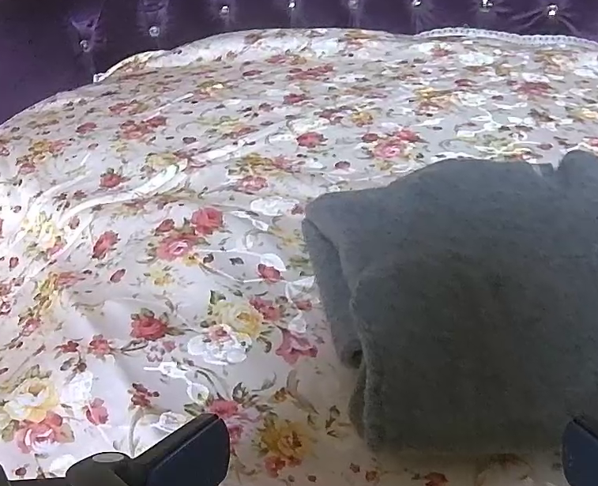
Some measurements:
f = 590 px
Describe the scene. A folded dark grey, fuzzy piece of fabric lies on a bed covered with a cream floral sheet. Behind it is a purple tufted headboard with shiny studs. Two dark gripper fingers show at the bottom of the view.
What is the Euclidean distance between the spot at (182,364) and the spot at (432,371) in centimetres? 13.2cm
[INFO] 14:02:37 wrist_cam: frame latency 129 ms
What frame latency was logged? The logged frame latency was 129 ms.
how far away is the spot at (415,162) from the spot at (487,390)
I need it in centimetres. 26.8cm
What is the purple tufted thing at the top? It looks like a padded headboard with shiny studs.
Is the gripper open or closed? The gripper is open, with its two fingers wide apart.
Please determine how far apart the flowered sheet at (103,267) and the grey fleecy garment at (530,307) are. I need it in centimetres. 27.1cm
